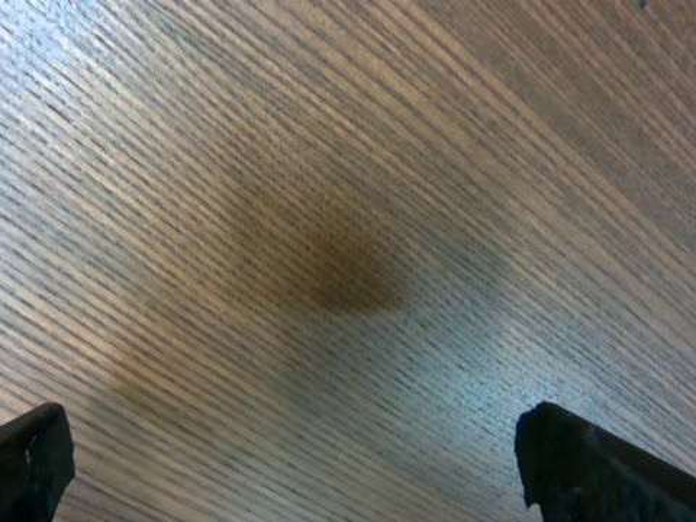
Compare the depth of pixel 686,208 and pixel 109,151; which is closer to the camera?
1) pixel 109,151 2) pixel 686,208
1
